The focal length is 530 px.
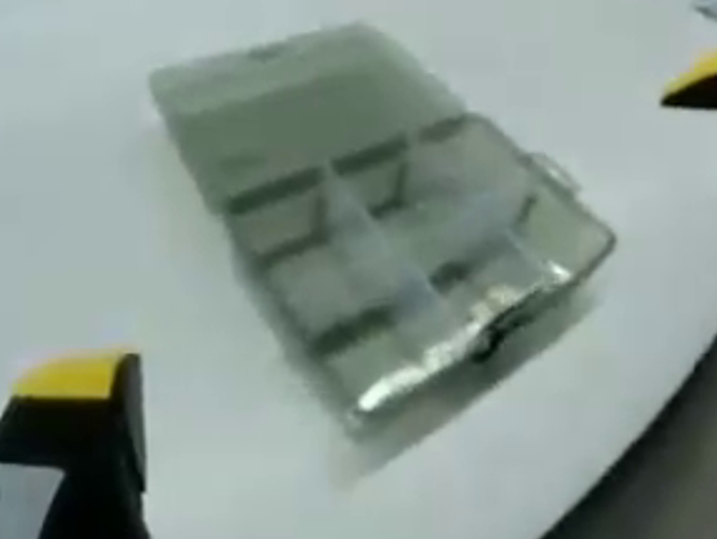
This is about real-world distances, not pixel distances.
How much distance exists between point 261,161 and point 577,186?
0.210 meters

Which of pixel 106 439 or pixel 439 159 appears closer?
pixel 106 439

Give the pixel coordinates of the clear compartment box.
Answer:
(377, 216)

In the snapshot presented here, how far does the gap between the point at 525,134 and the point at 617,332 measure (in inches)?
6.54

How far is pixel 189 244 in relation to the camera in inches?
11.02

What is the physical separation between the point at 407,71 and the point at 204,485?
27.5cm

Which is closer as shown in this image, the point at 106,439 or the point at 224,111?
the point at 106,439

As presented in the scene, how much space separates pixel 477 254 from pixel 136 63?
286 millimetres

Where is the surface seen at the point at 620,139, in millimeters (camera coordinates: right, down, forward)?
(208, -97, 378)

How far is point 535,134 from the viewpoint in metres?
0.367

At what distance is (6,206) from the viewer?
272 mm

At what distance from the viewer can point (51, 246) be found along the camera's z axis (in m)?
0.263

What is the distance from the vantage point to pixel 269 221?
26.0 cm

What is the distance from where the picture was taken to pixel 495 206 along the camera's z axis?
316 millimetres

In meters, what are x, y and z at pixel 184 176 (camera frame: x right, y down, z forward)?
(-0.105, -0.051, 0.306)

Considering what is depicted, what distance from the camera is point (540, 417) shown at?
0.803 ft

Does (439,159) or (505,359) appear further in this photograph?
(439,159)

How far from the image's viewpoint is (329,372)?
0.249m
